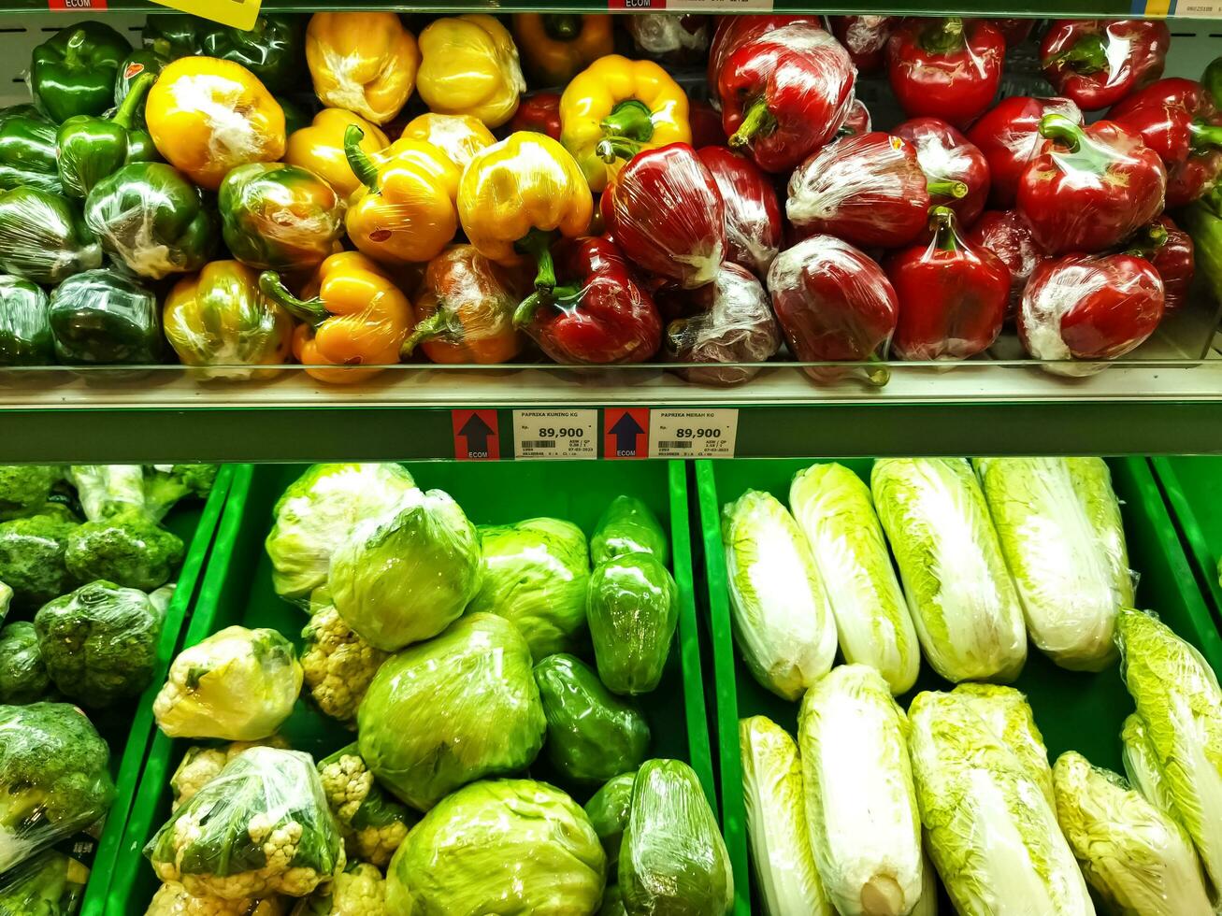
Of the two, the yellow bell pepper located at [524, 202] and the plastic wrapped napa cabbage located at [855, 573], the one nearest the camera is the yellow bell pepper.
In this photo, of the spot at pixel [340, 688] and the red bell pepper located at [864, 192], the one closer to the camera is the red bell pepper located at [864, 192].
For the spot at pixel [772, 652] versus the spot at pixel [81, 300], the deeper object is the spot at pixel [772, 652].
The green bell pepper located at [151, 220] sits 77 centimetres from the camera.
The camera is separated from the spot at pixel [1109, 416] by 78 centimetres.
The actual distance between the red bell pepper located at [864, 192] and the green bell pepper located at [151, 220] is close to 44 centimetres.
